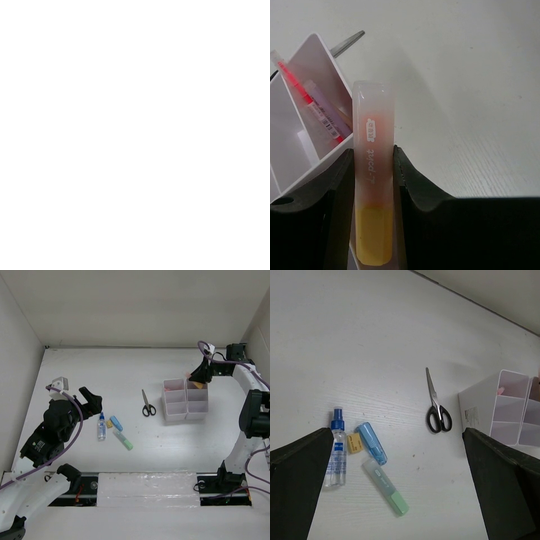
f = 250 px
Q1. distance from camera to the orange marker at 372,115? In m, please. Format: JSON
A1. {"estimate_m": 0.138}

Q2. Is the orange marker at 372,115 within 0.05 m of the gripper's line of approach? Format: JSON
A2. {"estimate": true}

